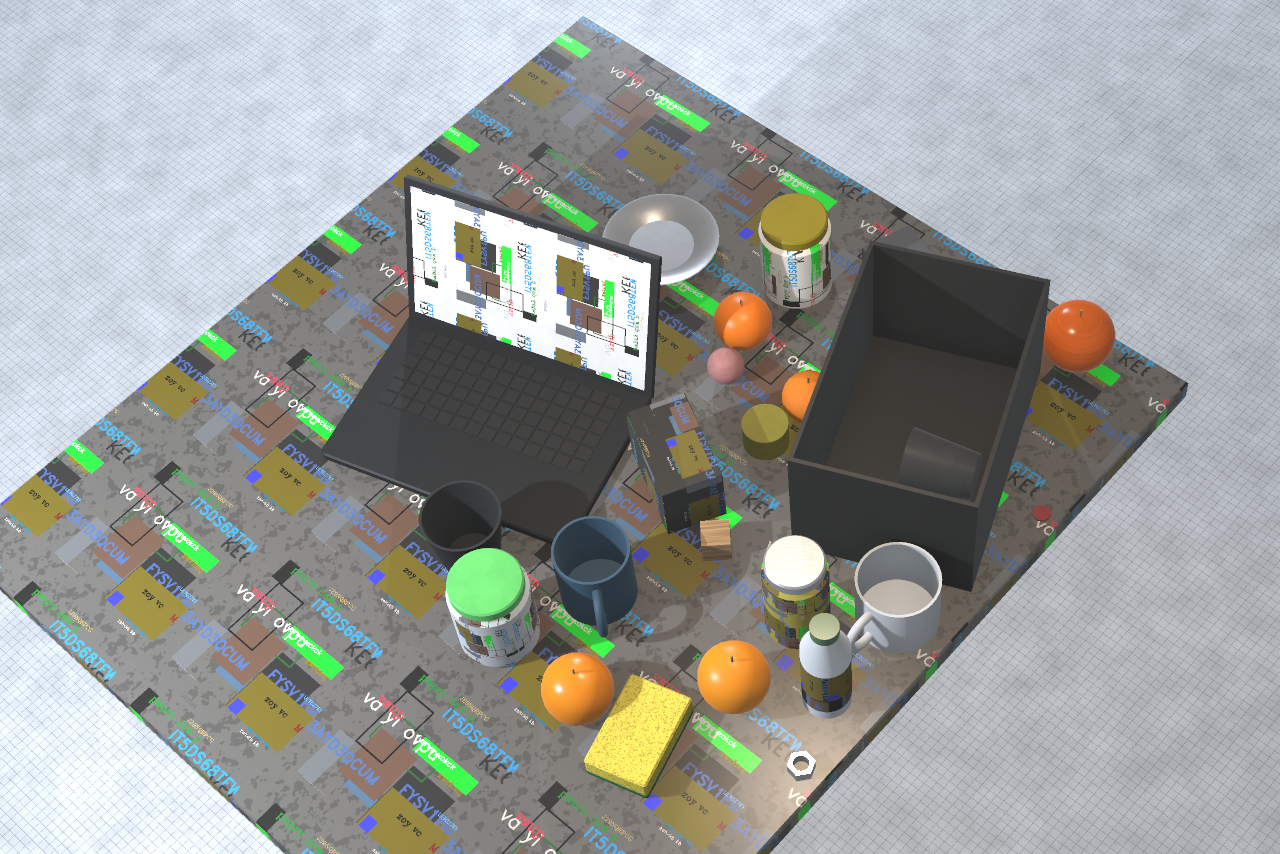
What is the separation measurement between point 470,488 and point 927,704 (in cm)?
86.4

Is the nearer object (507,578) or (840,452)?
(507,578)

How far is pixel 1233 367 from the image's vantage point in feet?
10.21

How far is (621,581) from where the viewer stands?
2210 mm

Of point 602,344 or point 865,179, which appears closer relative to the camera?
point 602,344

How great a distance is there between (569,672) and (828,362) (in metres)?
0.42

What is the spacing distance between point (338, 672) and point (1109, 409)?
0.90 metres

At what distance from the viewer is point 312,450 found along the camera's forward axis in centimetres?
242.5

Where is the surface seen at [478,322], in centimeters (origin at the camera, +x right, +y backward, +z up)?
(-18.9, -246.2, 12.2)

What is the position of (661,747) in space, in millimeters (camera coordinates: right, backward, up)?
(22, -2142, -326)

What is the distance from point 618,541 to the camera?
2.25 metres

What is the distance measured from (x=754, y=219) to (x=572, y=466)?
41.4 cm

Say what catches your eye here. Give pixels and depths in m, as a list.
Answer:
- ball [725, 365]: 2.391 m
- cup [460, 520]: 2.319 m

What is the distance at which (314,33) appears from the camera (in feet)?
12.06

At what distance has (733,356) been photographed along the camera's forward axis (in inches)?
94.31

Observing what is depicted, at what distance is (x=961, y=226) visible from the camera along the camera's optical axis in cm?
330.6

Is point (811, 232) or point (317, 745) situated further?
point (811, 232)

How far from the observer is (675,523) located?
230.4cm
